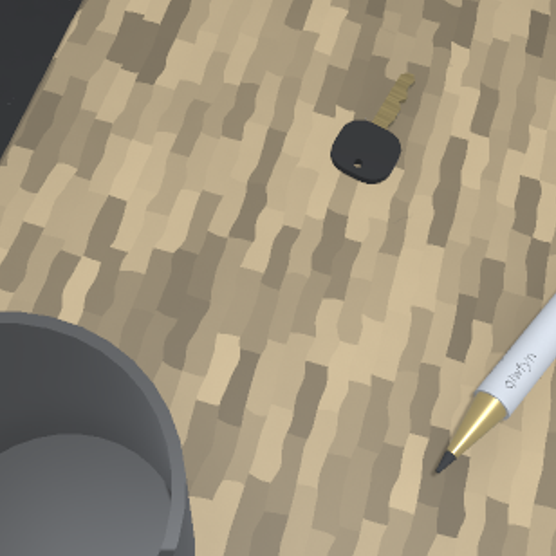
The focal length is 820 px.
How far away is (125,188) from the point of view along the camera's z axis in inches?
12.94

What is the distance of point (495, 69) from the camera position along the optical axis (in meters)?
0.370

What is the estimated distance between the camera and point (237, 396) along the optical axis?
0.294 metres

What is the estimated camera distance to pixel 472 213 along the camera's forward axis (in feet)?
1.100

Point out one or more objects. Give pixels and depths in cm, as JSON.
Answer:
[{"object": "marker", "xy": [542, 342], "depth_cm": 29.5}]

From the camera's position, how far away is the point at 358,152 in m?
0.340

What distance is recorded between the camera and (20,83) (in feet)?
4.459

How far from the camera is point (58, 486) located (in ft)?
0.894

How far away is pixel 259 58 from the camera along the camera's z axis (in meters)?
0.362
